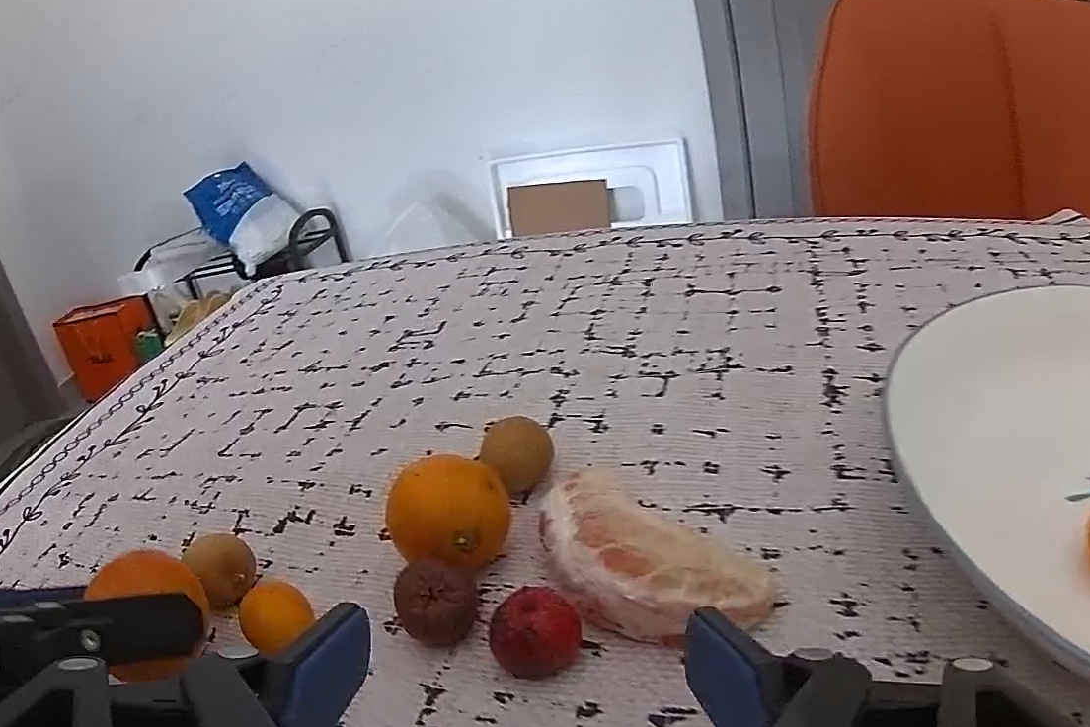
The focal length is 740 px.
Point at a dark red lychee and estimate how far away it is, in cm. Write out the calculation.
Pixel: (536, 631)
Edges: (488, 633), (582, 633)
Apparent size = 582 − 488 = 94 px
Physical size ≈ 2.5 cm
Depth = focal length × physical size / apparent size = 740 × 2.5 / 94 = 19.7 cm
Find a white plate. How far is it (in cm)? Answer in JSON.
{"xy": [1028, 382], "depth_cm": 22.6}
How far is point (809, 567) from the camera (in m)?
0.206
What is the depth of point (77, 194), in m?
2.095
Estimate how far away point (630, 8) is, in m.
1.420
